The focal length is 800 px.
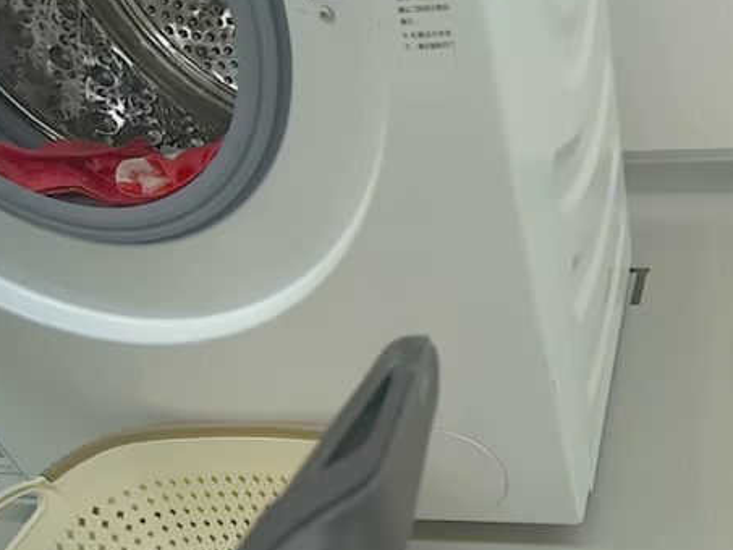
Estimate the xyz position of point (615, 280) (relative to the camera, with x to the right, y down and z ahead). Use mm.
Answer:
(255, 3, 799)

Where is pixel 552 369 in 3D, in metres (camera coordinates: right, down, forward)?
(0.125, 0.064, 0.530)

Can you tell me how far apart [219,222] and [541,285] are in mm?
222

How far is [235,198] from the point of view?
559 mm

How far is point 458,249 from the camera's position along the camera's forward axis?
503 millimetres

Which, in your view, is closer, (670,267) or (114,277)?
(114,277)

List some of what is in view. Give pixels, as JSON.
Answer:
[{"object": "drum", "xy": [78, 13]}]

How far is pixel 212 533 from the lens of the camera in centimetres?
68.4

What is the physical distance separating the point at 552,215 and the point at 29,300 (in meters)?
0.401

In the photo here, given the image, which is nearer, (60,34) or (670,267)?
(60,34)

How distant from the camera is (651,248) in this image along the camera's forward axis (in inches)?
38.26

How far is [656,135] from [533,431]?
1.893ft

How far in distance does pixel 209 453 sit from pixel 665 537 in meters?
0.367

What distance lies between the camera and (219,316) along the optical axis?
2.007ft

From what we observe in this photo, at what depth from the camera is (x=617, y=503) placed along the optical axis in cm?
63.0

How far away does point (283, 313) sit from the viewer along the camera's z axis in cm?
57.4

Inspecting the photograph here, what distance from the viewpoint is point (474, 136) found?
46.1 centimetres
